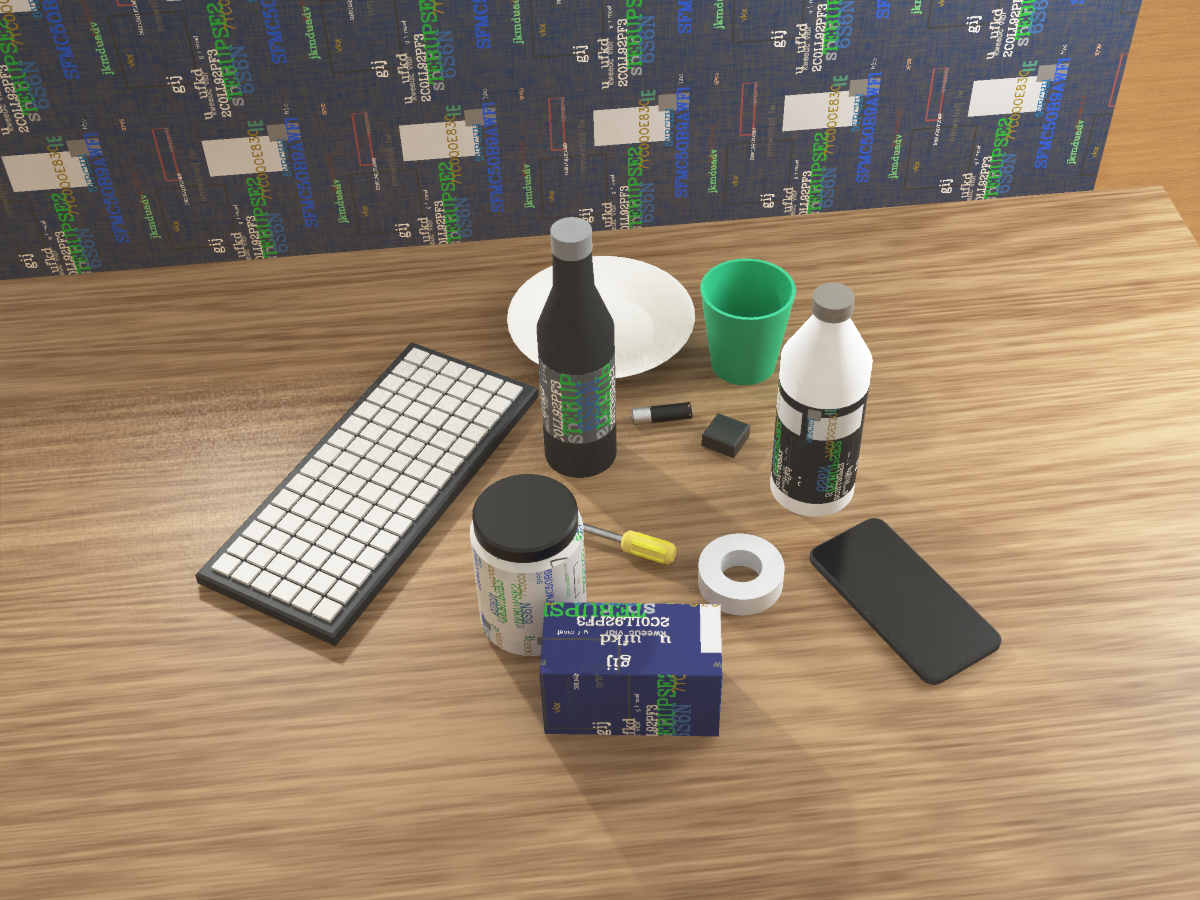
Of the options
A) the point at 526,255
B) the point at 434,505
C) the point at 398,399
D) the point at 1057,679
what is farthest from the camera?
the point at 526,255

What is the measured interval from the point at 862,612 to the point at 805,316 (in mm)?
345

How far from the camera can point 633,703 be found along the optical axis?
1047mm

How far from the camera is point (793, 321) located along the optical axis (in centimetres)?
137.9

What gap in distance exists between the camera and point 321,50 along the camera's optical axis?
148.6cm

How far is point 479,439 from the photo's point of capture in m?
1.259

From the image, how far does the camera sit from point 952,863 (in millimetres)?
1001

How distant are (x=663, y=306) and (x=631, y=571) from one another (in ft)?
0.995

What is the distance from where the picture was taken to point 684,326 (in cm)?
134.9

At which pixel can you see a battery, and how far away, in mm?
[661,413], 1283 mm

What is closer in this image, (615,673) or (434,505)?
(615,673)

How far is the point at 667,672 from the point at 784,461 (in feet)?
0.781

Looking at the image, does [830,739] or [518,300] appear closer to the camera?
[830,739]

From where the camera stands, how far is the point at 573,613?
3.480ft

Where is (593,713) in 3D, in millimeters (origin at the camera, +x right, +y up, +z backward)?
(-4, -183, -1057)

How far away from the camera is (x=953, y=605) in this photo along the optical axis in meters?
1.139

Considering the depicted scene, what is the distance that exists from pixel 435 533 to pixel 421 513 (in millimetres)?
20

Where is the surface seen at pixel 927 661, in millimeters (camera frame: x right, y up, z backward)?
(237, -153, -1104)
